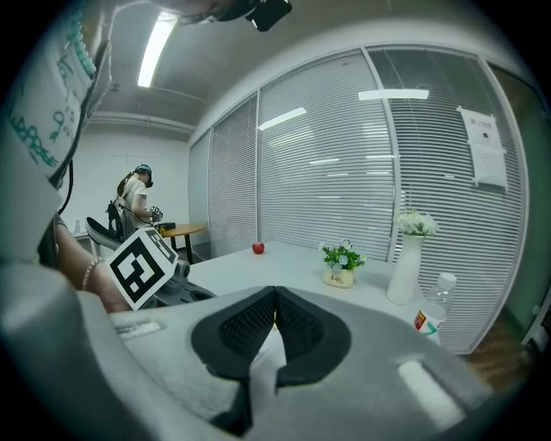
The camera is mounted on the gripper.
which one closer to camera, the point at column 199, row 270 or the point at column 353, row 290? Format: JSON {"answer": "point at column 353, row 290"}
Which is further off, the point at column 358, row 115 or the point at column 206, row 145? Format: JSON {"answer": "point at column 206, row 145"}
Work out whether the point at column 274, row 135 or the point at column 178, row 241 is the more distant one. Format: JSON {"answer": "point at column 178, row 241"}
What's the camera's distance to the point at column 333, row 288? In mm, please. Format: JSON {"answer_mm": 449}
